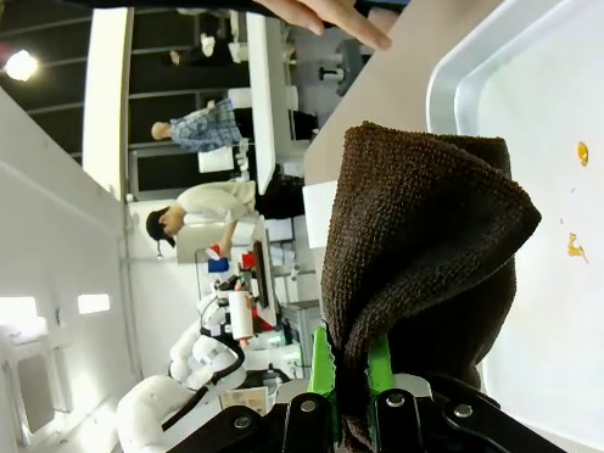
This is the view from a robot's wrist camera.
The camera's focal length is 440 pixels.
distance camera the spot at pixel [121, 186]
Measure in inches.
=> 192.6
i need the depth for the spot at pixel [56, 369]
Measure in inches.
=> 114.2
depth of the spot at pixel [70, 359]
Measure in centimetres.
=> 317.0
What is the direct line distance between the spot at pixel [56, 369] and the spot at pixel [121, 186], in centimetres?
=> 252.2
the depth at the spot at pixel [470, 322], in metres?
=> 0.146
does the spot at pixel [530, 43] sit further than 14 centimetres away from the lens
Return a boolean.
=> True
